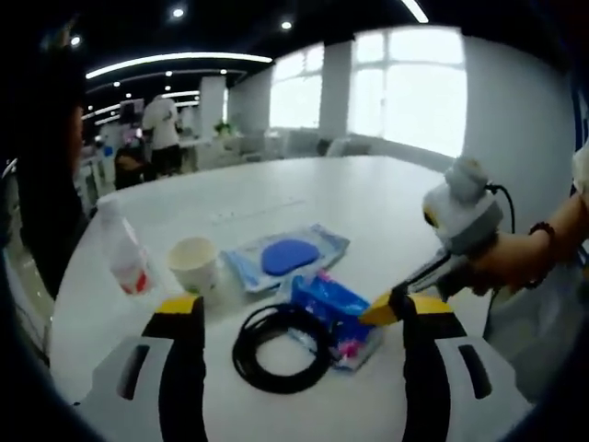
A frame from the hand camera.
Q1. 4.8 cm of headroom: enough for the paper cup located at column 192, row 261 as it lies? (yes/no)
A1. No.

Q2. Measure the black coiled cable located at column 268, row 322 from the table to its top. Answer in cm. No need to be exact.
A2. 2

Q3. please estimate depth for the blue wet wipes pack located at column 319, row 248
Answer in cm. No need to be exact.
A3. 37

